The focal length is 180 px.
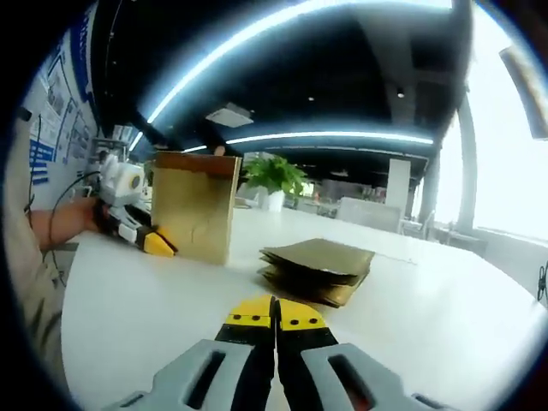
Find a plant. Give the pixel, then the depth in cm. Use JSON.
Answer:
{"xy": [274, 180], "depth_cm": 94.3}

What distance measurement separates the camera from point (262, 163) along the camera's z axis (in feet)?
3.079

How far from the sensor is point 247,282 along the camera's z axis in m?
0.212

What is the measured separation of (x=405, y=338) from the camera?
113mm

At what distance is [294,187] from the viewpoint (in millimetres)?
979

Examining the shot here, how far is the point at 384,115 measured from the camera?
286.8cm

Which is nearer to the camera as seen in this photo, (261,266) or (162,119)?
(261,266)

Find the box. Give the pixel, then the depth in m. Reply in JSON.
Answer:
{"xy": [196, 217], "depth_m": 0.229}

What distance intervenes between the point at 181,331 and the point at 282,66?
3.155 metres

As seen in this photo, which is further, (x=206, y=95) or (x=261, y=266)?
(x=206, y=95)

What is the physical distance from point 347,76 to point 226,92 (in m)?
2.330

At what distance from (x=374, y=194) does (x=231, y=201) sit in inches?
232.15

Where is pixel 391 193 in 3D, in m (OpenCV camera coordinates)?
(3.038, -0.462, 4.362)

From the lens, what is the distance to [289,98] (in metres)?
3.113

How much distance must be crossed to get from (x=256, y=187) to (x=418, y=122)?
3776mm

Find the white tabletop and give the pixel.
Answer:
(445, 335)

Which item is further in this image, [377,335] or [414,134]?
[414,134]

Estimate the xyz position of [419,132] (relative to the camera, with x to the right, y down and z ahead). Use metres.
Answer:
(3.127, -1.784, 2.975)

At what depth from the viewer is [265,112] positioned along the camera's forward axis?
12.276 ft

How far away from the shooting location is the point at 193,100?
327.2 cm
